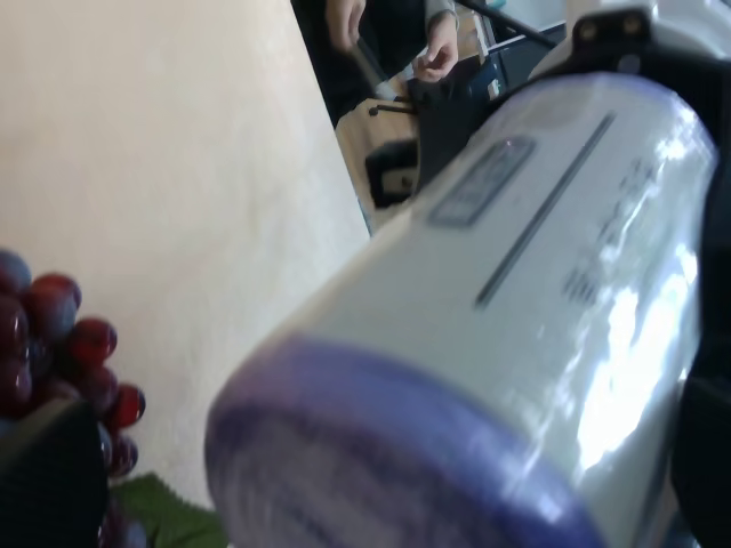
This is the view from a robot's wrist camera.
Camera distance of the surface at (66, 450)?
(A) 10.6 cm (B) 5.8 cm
A
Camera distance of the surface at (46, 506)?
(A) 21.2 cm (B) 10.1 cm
B
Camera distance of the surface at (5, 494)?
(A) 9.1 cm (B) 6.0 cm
A
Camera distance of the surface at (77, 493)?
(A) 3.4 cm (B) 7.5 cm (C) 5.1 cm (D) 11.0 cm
D
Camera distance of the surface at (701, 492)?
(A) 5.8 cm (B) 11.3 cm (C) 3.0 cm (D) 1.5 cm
B
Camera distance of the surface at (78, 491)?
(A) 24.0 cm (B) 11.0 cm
B
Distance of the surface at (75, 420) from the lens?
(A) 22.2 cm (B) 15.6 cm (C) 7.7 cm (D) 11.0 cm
D
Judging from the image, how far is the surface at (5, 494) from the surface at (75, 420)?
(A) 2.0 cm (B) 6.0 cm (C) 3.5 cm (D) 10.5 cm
A
